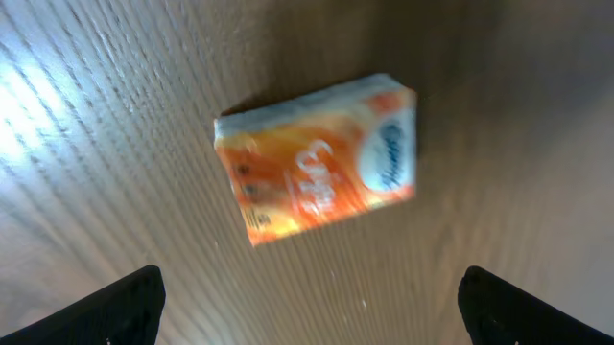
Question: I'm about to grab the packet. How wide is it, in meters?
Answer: 0.068

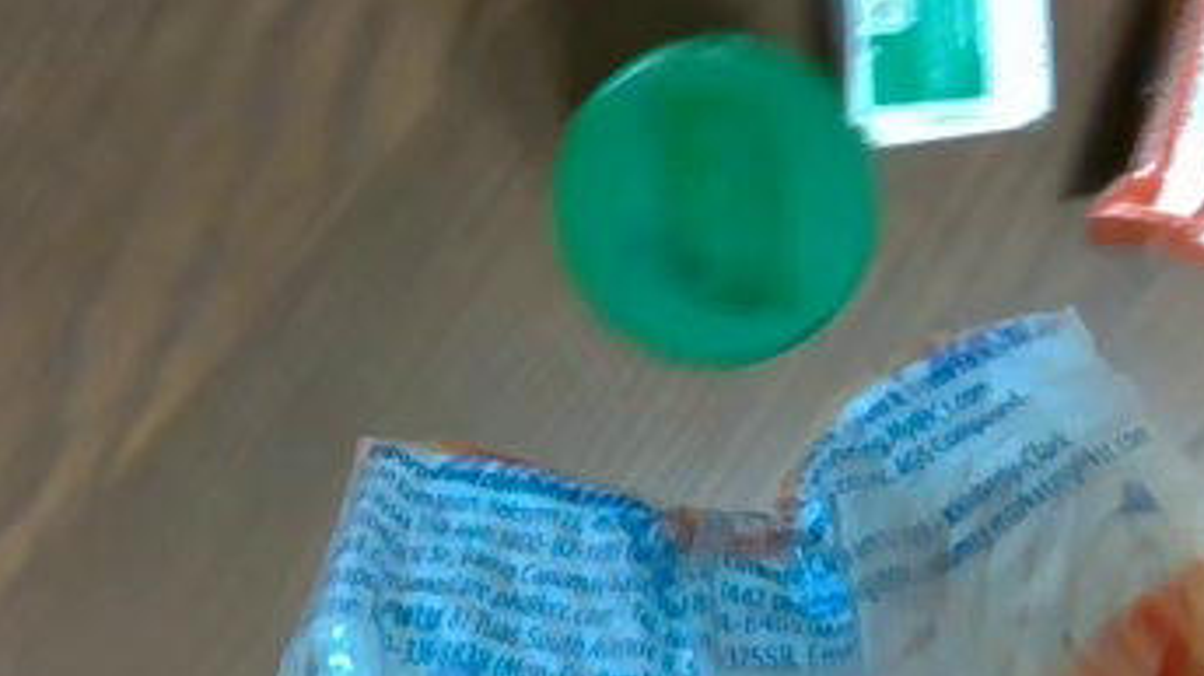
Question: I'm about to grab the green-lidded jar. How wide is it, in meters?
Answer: 0.063

